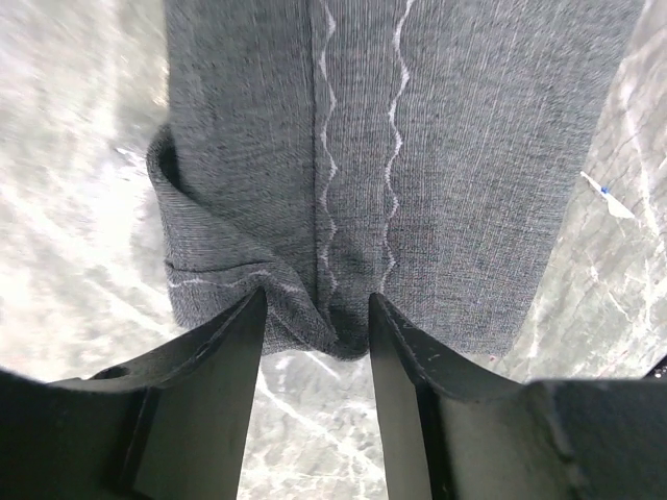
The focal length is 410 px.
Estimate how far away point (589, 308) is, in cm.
21.8
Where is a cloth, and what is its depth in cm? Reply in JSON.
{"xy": [352, 148], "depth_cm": 14.9}
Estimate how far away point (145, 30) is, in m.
0.126
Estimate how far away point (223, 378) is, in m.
0.096
